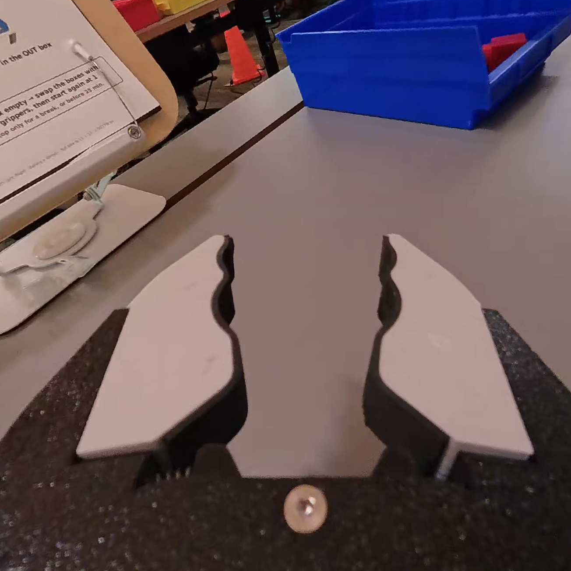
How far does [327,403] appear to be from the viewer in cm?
21.4

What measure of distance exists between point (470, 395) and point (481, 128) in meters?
0.388

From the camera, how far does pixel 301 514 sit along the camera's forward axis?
0.175 ft

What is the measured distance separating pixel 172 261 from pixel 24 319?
14.8 centimetres

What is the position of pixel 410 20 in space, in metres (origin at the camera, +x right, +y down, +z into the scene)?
(0.191, -0.408, 0.507)

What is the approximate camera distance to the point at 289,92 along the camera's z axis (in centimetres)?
59.2

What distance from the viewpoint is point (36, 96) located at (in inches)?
12.03

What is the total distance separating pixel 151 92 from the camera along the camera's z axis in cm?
35.6

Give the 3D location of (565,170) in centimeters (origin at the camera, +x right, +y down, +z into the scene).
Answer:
(23.9, -9.8, 28.0)

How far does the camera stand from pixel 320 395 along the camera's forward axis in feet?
0.717

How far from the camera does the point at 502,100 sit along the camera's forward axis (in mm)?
380

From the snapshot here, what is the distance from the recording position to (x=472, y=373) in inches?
2.82

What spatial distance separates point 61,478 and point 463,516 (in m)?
0.060

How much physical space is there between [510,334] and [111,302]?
1.110ft

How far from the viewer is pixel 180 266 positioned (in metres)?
0.107

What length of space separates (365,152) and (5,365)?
406 mm

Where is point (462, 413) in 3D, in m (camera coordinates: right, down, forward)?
(0.033, 0.023, 0.065)

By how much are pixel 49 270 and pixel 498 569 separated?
0.461 metres
